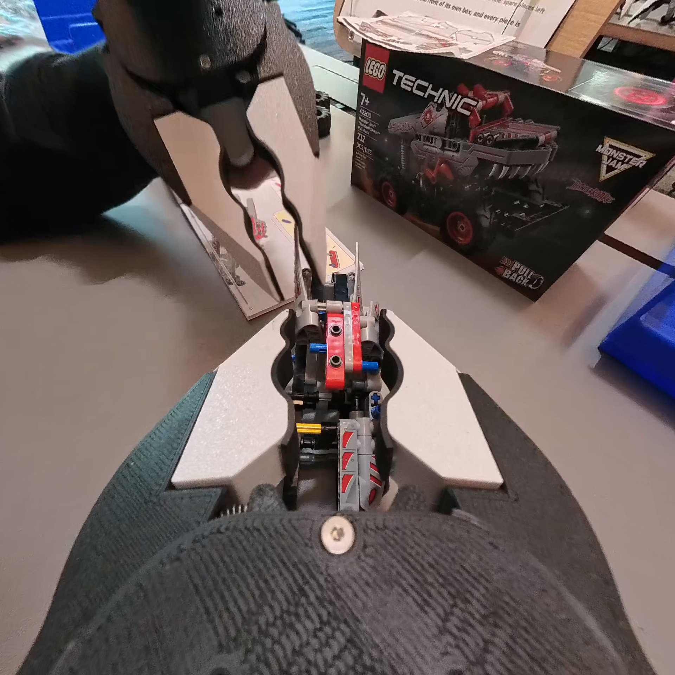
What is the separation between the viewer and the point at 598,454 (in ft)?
0.653

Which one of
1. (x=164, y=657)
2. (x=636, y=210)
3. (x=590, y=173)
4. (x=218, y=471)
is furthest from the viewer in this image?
(x=636, y=210)

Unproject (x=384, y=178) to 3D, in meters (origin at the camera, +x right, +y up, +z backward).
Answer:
(0.054, 0.183, -0.326)

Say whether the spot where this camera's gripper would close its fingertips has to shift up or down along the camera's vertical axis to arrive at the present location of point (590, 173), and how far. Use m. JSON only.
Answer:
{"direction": "up", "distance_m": 0.098}

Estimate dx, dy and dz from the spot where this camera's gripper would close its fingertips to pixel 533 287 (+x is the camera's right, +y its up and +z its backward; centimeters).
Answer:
(18.4, 3.2, -11.4)

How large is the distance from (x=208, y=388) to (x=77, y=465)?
0.174 m

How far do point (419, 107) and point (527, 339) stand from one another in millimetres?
229

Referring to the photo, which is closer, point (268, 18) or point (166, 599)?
point (166, 599)

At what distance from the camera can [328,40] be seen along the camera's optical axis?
10.149 feet

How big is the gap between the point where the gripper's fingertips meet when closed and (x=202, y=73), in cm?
13.0

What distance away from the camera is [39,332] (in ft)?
0.764

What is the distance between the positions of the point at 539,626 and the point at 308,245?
0.151m

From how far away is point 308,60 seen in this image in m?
0.630

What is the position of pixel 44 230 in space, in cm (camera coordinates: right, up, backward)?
(-30.6, 11.2, -29.6)

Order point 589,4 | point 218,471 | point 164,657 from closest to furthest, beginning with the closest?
point 164,657
point 218,471
point 589,4

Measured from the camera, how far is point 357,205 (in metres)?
0.348

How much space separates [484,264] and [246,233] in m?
0.246

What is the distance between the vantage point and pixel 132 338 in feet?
0.769

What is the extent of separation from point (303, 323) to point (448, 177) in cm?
23.0

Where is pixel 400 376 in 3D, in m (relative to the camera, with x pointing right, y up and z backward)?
(0.020, -0.012, -0.091)

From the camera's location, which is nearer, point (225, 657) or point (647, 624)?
point (225, 657)

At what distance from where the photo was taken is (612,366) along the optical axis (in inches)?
9.38

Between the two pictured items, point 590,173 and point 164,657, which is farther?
point 590,173

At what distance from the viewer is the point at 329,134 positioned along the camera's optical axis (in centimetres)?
44.6

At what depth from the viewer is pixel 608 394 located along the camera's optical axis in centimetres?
22.4

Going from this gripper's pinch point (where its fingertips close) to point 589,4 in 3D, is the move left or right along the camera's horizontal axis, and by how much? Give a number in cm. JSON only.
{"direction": "right", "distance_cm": 21.8}

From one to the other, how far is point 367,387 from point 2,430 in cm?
24.8
